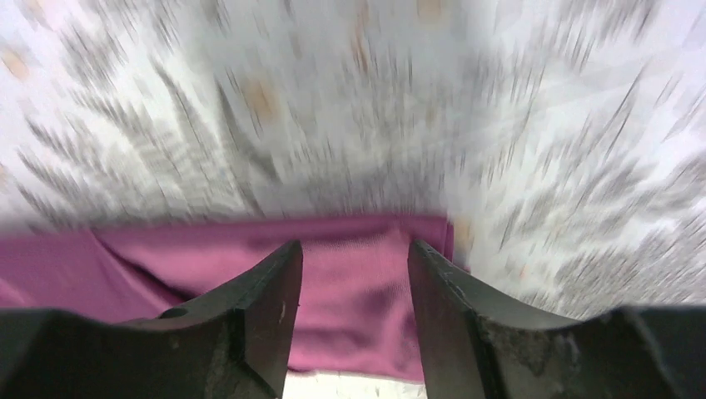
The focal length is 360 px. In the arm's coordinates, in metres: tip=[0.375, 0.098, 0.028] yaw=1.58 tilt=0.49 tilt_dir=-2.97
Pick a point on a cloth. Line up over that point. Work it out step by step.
Cloth: at (79, 272)
Spot straight below the gripper: (357, 234)
Error right in the image ~ -0.137 m
Error up in the image ~ -0.023 m
Image right, in the arm's axes = (cos(yaw), sin(yaw)) = (cos(1.58), sin(1.58)) = (-0.009, 1.000)
Image up, in the arm's axes = (-sin(yaw), cos(yaw)) = (-1.000, -0.009)
Move = error right * image right + error up * image up = -0.137 * (-0.009, 1.000) + (-0.023) * (-1.000, -0.009) = (0.024, -0.137) m
New position = tip + move = (0.375, 0.098) + (0.024, -0.137) = (0.399, -0.039) m
Length of the move = sqrt(0.024**2 + (-0.137)**2) = 0.139 m
Lined up before moving (within 0.02 m)? 0.139 >= 0.02, so no
